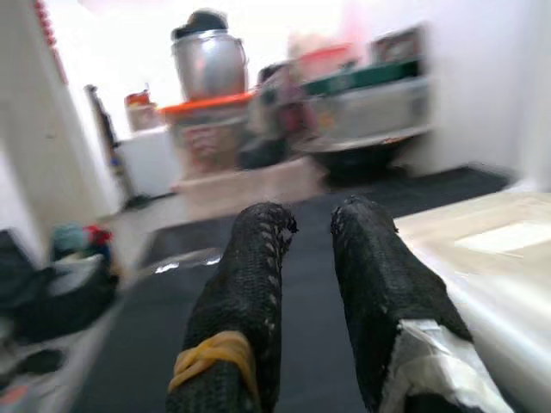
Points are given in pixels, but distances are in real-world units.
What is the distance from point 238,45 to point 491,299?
3.798 ft

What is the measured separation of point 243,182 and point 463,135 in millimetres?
703

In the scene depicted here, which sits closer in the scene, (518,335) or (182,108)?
(518,335)

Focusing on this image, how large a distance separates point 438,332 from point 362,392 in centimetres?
2.0

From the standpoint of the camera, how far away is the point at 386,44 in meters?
1.01

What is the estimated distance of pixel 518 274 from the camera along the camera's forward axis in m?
0.37

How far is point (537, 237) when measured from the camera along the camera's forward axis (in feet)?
1.46

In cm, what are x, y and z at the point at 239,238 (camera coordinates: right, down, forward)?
(-0.8, 0.8, 7.9)

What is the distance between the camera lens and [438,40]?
2.698 ft

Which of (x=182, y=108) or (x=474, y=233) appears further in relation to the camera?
(x=182, y=108)

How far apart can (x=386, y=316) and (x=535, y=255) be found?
1.471 ft

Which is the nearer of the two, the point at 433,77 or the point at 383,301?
the point at 383,301

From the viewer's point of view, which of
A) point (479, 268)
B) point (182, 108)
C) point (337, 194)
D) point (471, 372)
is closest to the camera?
point (471, 372)

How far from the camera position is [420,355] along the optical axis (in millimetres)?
61

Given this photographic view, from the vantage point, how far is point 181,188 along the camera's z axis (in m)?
1.21

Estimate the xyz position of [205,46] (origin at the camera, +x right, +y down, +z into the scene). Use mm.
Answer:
(-241, -536, 1180)

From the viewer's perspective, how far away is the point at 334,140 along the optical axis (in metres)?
0.95

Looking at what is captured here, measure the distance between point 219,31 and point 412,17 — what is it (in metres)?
0.64

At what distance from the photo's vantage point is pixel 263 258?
0.232 feet

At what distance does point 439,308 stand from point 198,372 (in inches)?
1.81

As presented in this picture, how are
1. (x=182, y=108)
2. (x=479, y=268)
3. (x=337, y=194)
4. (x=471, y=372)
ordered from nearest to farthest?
1. (x=471, y=372)
2. (x=479, y=268)
3. (x=337, y=194)
4. (x=182, y=108)

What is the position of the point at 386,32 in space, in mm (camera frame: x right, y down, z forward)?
(318, -496, 1005)

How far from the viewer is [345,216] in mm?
85
